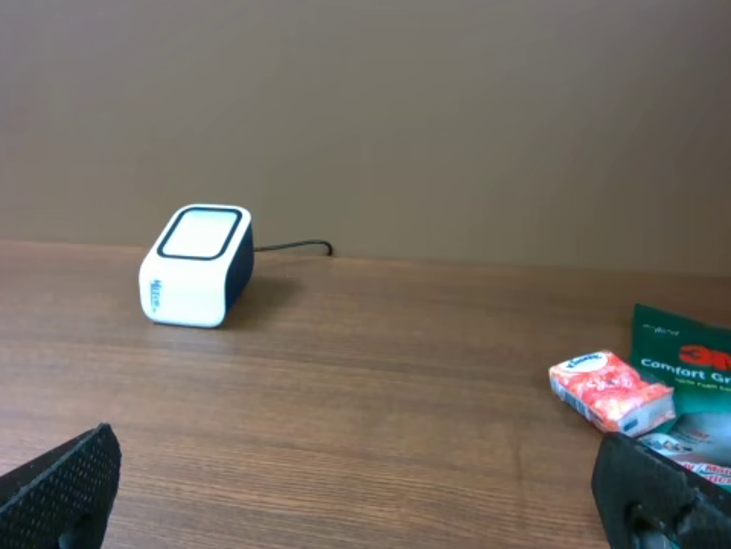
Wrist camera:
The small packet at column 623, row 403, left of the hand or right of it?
right
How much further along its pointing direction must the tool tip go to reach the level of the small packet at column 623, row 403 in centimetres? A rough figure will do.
around 20 cm
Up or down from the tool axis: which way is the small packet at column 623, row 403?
down
